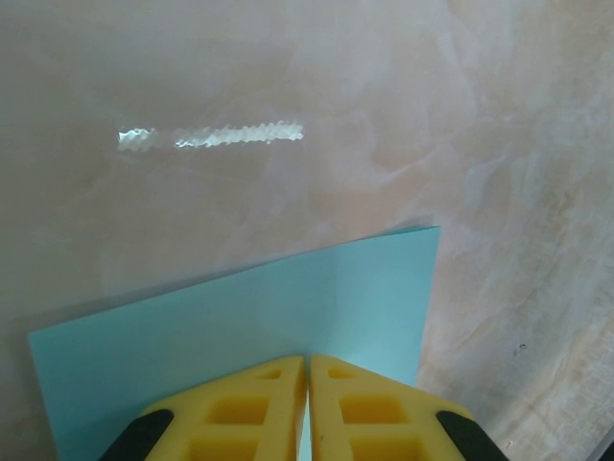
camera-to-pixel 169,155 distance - 61 millimetres
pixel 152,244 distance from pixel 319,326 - 46 millimetres
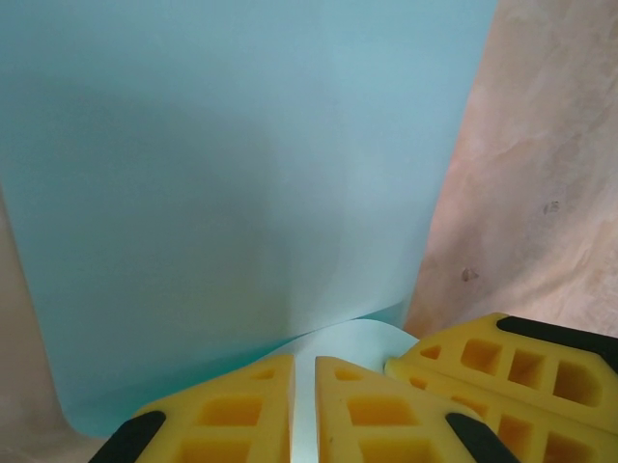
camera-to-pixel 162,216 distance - 68 millimetres
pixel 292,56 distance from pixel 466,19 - 50 millimetres
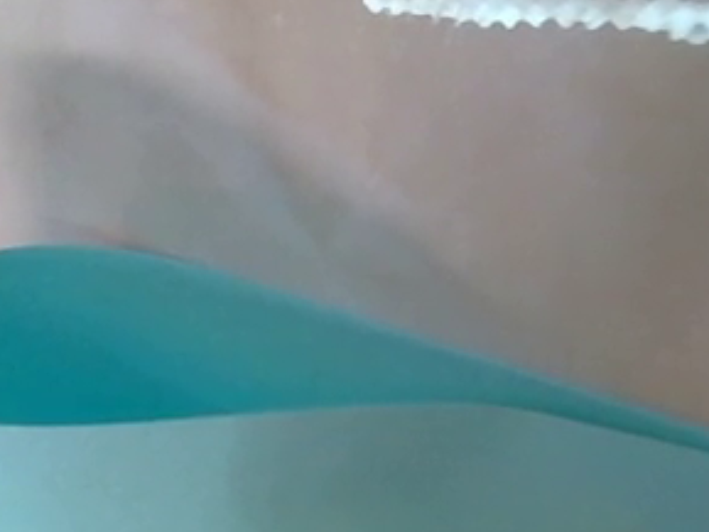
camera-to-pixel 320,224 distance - 76 millimetres
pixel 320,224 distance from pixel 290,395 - 15 millimetres
